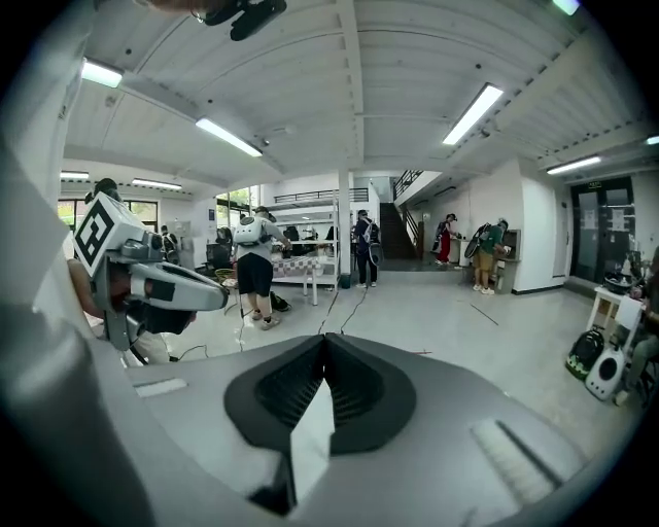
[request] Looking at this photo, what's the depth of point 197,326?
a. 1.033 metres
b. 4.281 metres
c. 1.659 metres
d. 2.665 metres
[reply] c. 1.659 metres
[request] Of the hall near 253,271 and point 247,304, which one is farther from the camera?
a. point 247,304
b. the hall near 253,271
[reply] a. point 247,304
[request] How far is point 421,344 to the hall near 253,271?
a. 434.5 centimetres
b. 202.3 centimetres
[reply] b. 202.3 centimetres
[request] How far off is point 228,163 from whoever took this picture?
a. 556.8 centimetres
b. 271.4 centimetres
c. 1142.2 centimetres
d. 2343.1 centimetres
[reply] b. 271.4 centimetres
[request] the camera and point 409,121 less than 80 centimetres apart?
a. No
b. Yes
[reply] a. No
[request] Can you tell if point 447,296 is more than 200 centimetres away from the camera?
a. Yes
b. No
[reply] a. Yes
